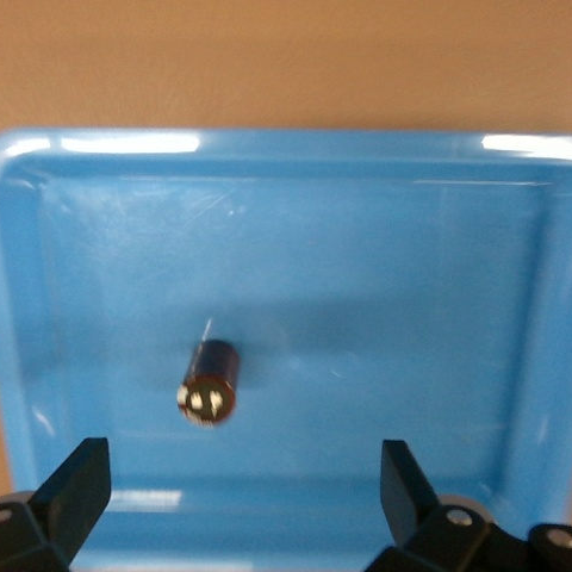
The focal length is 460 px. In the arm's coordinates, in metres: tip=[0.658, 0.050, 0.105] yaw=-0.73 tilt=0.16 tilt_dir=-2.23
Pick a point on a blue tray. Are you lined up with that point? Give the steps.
Blue tray: pixel (411, 286)
Where the gripper would land: (254, 349)
Gap right in the picture ≈ 0.091 m
Gap up in the picture ≈ 0.037 m
Picture right, in the arm's axes = (cos(yaw), sin(yaw)) = (cos(-0.73), sin(-0.73)) = (0.745, -0.667)
Picture up, in the arm's axes = (-sin(yaw), cos(yaw)) = (0.667, 0.745)
Move = gap right * picture right + gap up * picture up = 0.091 * (0.745, -0.667) + 0.037 * (0.667, 0.745) = (0.092, -0.033) m
Target = tip + move = (0.658, 0.050) + (0.092, -0.033) = (0.750, 0.017) m
Distance to move = sqrt(0.092^2 + (-0.033)^2) = 0.098 m
Lined up (within 0.02 m)? 0.098 >= 0.02, so no
